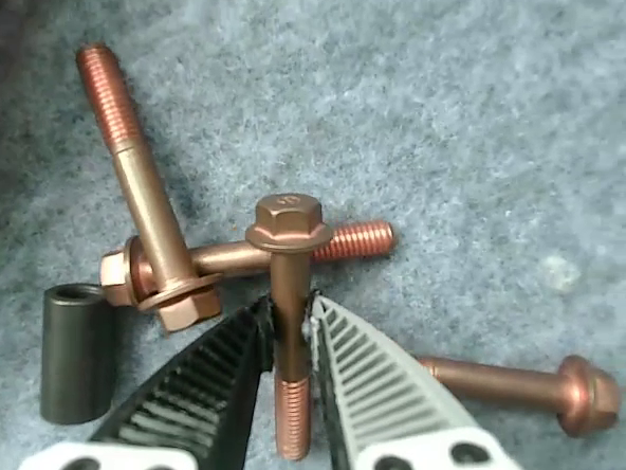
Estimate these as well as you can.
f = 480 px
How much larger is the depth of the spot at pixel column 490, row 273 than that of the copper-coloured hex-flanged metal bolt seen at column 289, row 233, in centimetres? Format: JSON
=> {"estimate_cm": 2.3}
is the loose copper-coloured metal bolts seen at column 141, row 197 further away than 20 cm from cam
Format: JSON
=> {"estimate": false}
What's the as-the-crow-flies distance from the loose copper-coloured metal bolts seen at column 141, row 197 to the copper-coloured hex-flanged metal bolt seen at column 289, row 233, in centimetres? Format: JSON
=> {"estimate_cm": 3.8}
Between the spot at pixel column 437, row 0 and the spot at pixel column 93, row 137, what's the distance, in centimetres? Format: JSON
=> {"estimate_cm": 9.6}
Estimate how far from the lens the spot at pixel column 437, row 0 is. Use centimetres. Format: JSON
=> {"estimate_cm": 12.1}
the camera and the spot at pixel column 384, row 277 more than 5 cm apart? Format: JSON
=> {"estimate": true}
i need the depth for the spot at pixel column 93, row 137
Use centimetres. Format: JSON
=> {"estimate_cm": 12.9}
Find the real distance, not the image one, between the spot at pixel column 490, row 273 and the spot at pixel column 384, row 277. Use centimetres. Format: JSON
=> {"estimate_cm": 2.8}
